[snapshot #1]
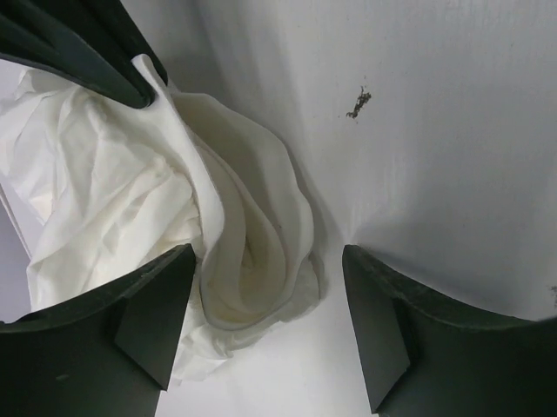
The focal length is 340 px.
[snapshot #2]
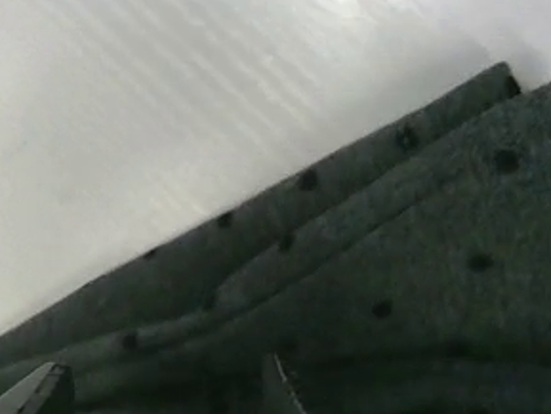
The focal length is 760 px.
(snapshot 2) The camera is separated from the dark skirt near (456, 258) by 157mm.
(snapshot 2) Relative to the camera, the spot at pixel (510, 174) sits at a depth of 155mm.
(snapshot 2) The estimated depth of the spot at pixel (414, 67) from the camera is 159mm.
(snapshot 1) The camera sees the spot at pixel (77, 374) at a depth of 65mm.
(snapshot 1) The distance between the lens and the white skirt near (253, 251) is 166mm.
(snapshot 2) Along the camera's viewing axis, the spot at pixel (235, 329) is 171mm out.
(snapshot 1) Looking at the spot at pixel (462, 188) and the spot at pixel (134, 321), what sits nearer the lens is the spot at pixel (134, 321).
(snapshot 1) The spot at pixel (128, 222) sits 148mm from the camera.
